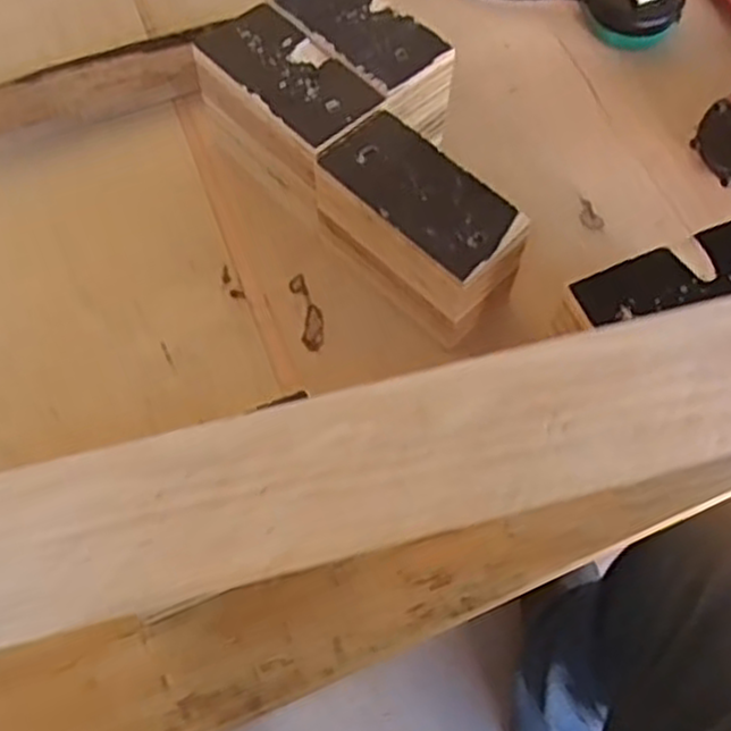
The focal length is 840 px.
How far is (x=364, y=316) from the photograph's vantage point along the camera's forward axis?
0.541m

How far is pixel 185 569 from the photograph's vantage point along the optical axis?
11.69 inches

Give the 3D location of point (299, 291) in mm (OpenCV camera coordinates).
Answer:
(-43, -49, 551)

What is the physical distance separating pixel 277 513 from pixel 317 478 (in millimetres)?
19

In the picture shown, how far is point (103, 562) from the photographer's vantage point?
0.974 ft

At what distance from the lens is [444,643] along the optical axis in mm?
985

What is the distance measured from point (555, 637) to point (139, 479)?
1.977 feet

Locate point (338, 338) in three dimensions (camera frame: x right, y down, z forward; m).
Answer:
(-0.017, -0.017, 0.537)

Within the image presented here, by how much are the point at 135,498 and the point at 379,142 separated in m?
0.279

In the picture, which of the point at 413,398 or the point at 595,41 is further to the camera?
the point at 595,41

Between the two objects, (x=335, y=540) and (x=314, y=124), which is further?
(x=314, y=124)

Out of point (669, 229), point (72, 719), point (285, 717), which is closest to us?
point (72, 719)

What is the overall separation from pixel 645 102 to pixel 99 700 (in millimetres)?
535

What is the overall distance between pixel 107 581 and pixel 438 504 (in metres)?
0.122

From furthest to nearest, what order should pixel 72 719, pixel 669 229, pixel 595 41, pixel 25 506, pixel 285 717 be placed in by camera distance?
pixel 285 717 → pixel 595 41 → pixel 669 229 → pixel 72 719 → pixel 25 506

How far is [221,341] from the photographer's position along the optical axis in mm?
535

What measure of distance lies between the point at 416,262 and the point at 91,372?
8.40 inches

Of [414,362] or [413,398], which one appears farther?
[414,362]

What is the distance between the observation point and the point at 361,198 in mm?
478

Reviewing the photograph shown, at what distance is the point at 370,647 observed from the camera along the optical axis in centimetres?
43.7

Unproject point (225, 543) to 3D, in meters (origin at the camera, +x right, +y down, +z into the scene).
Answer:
(-0.050, 0.063, 0.301)

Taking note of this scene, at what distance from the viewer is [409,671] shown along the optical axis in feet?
3.220

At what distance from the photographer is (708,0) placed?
0.655 meters
